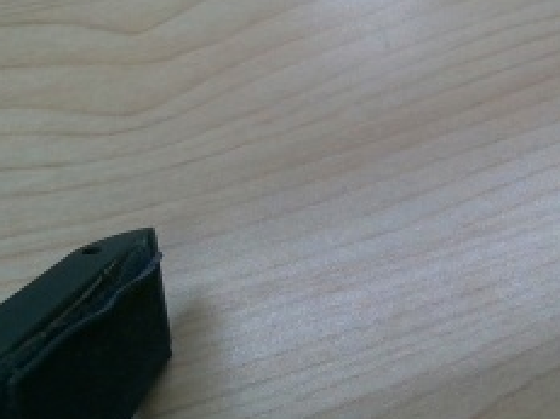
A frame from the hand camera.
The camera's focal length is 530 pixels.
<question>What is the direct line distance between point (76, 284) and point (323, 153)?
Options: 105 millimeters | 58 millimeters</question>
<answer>58 millimeters</answer>
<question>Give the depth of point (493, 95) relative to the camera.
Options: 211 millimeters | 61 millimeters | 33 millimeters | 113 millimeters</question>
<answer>113 millimeters</answer>
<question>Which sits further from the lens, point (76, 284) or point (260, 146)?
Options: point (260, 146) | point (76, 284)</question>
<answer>point (260, 146)</answer>
